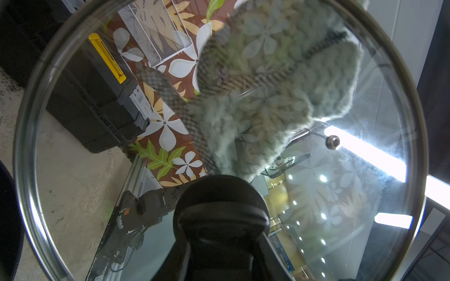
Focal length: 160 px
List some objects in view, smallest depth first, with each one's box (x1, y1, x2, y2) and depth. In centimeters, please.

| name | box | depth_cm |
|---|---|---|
| black plastic toolbox | [47, 39, 149, 153] | 39.7 |
| white metal mesh basket | [118, 0, 192, 67] | 52.6 |

